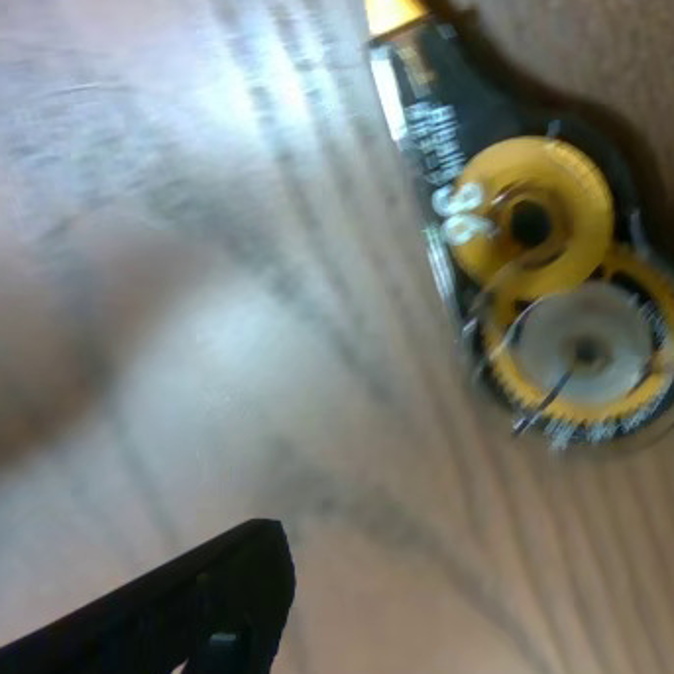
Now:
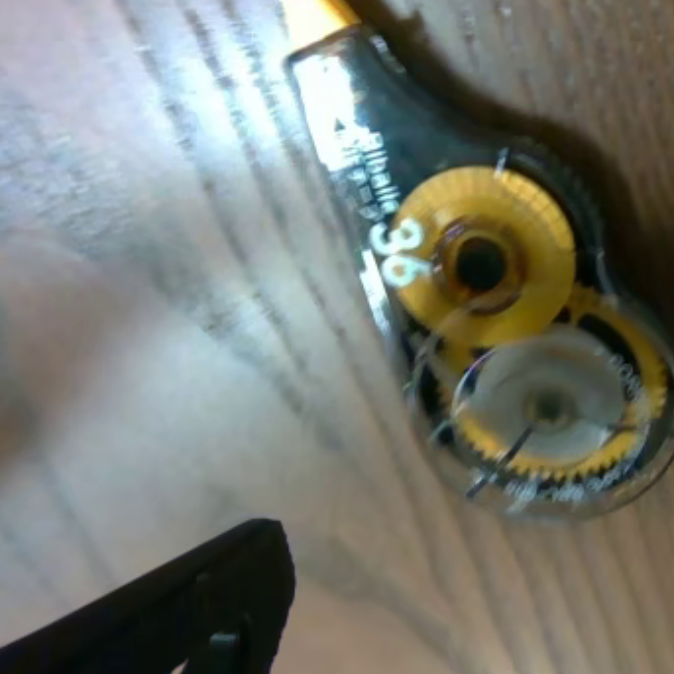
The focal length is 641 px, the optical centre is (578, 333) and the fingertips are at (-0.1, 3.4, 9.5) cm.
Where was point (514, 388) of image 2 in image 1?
[554, 337]
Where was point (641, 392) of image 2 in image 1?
[667, 339]
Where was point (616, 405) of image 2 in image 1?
[644, 352]
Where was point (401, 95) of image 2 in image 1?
[466, 74]
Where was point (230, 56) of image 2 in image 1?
[309, 43]
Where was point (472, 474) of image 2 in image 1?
[514, 418]
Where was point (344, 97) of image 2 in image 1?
[417, 76]
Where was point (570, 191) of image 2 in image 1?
[609, 159]
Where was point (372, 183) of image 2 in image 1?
[437, 152]
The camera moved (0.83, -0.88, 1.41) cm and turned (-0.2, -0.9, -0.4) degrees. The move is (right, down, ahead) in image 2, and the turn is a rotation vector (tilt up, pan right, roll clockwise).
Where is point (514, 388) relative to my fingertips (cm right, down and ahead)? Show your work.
In image 1: (554, 337)
Lens distortion: small
With the camera's turn undone = (554, 337) rotated by (0.2, 0.9, 0.4) degrees = (564, 335)
Parallax in y = 335 - 388 = -53 px
Pixels from centre = 335 - 333 = 2 px
Depth = (focal length × move down - pixels from centre × move ahead) / parallax = (641 × (-0.88) - 2 × 1.41) / (-53) = (-564.08 - 2.82) / (-53) = -566.9 / (-53) = 10.7 cm
Right of the camera = (x - centre x) × depth / focal length = (514 - 578) × 10.7 / 641 = -1.1 cm
Down from the camera = (y - centre y) × depth / focal length = (388 - 333) × 10.7 / 641 = 0.9 cm
From the fingertips = (right, down, depth) - fingertips = (-1.1, 0.9, 10.7) - (-0.1, 3.4, 9.5) = (-1.0, -2.5, 1.2) cm
Between the fingers? no
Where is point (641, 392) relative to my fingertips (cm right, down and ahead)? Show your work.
In image 1: (667, 339)
Lens distortion: small
With the camera's turn undone = (667, 339) rotated by (0.2, 0.9, 0.4) degrees = (677, 337)
Parallax in y = 337 - 392 = -55 px
Pixels from centre = 337 - 333 = 4 px
Depth = (focal length × move down - pixels from centre × move ahead) / parallax = (641 × (-0.88) - 4 × 1.41) / (-55) = (-564.08 - 5.64) / (-55) = -569.72 / (-55) = 10.4 cm
Right of the camera = (x - centre x) × depth / focal length = (641 - 578) × 10.4 / 641 = 1.0 cm
Down from the camera = (y - centre y) × depth / focal length = (392 - 333) × 10.4 / 641 = 1.0 cm
From the fingertips = (right, down, depth) - fingertips = (1.0, 1.0, 10.4) - (-0.1, 3.4, 9.5) = (1.1, -2.4, 0.9) cm
Between the fingers? no
